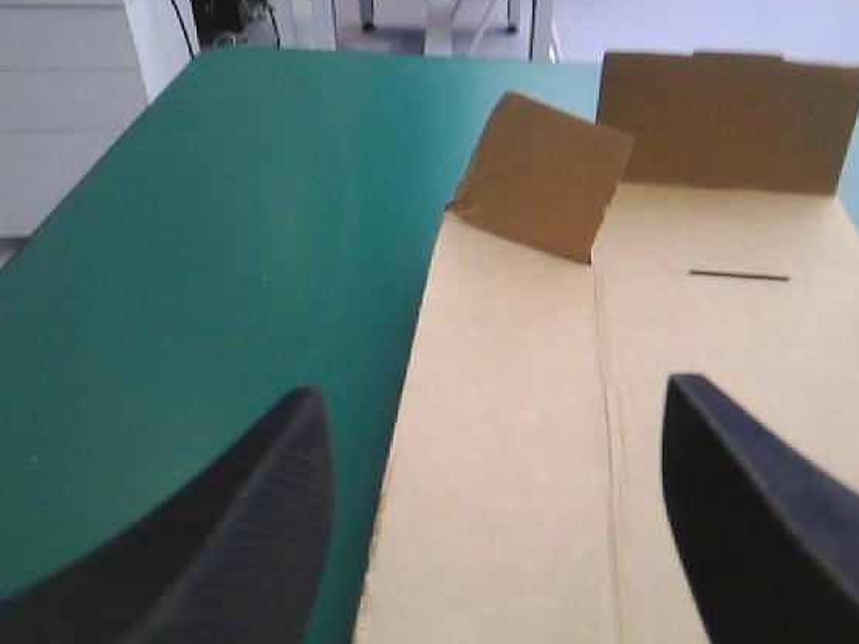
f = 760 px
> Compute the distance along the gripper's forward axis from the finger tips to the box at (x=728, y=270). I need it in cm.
34.1
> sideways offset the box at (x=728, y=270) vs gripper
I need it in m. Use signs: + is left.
-0.152
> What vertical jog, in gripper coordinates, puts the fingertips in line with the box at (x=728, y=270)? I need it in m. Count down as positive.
0.119
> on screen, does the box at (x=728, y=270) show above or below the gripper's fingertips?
above
